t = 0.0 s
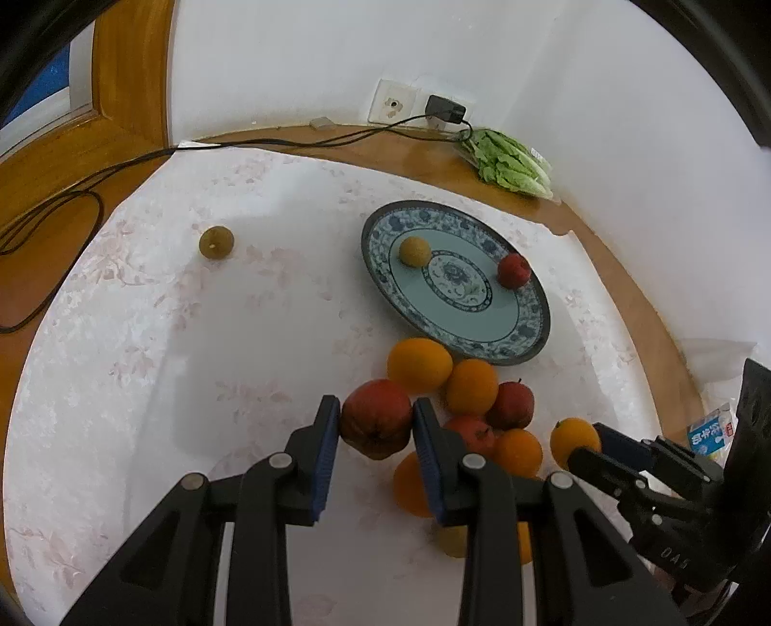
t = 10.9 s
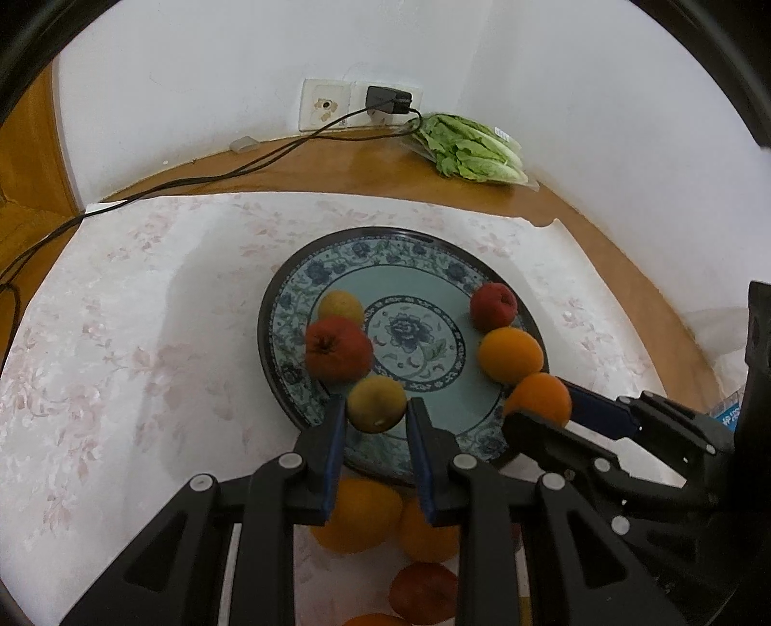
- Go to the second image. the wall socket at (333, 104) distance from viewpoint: 356 millimeters.
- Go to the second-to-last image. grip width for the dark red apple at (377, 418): 27 millimeters.
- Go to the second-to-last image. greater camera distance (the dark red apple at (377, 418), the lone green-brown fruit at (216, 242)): The lone green-brown fruit.
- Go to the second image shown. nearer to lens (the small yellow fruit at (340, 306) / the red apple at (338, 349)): The red apple.
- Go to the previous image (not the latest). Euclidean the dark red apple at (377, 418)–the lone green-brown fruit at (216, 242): 155 millimeters.
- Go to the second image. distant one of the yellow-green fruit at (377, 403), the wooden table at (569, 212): The wooden table.
